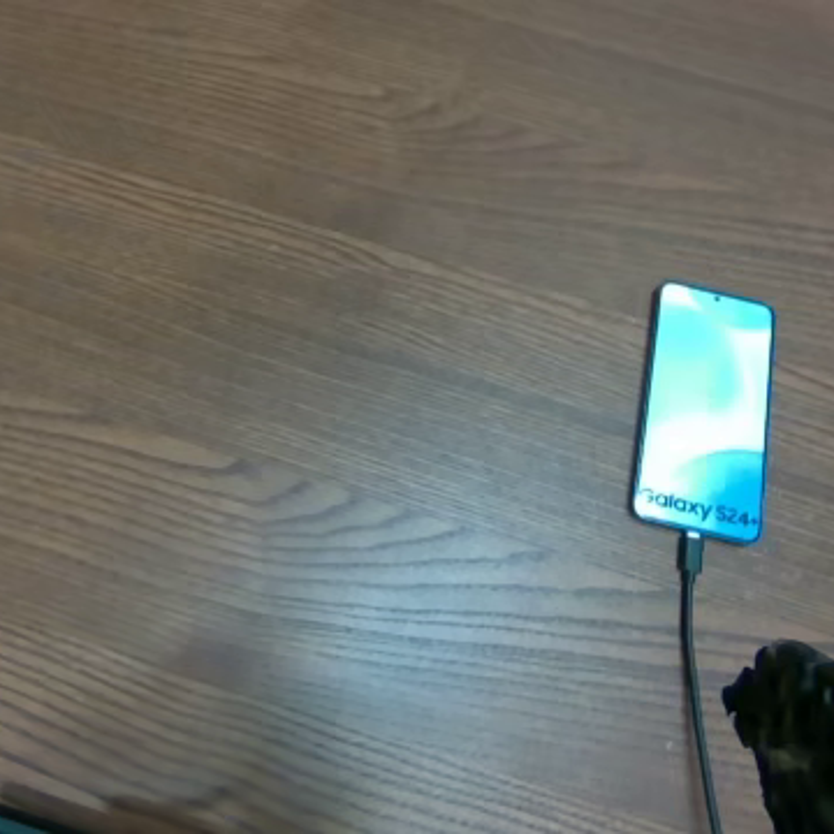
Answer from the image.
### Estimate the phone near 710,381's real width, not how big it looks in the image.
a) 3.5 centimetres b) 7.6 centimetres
b)

